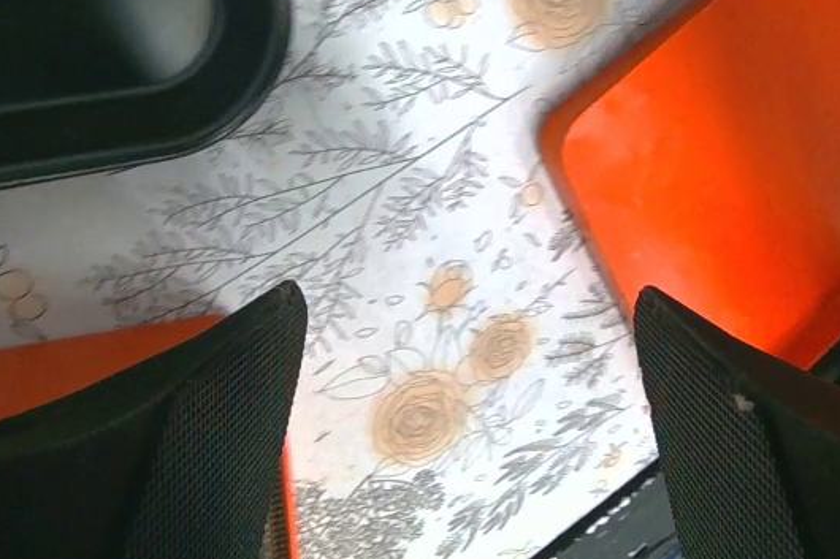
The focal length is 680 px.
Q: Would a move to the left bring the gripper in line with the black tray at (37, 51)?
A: Yes
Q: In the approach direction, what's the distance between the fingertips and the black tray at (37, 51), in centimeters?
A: 6.3
